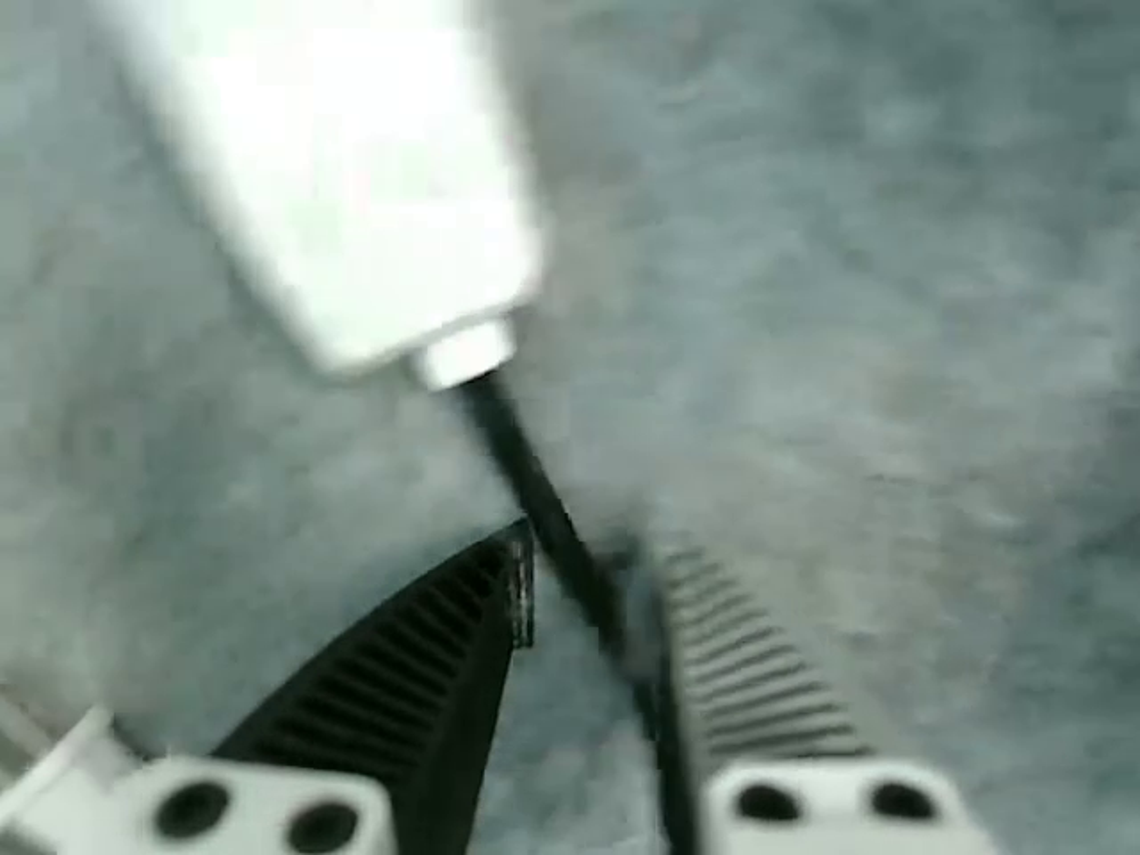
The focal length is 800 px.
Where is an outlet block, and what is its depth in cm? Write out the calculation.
Pixel: (337, 196)
Edges: (209, 218), (508, 106)
Apparent size = √((508 - 209)² + (218 - 106)²) = 319 px
Physical size ≈ 4.0 cm
Distance = focal length · physical size / apparent size = 800 · 4.0 / 319 = 10.0 cm
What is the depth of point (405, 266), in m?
0.099
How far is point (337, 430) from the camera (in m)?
0.109
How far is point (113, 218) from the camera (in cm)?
10.1
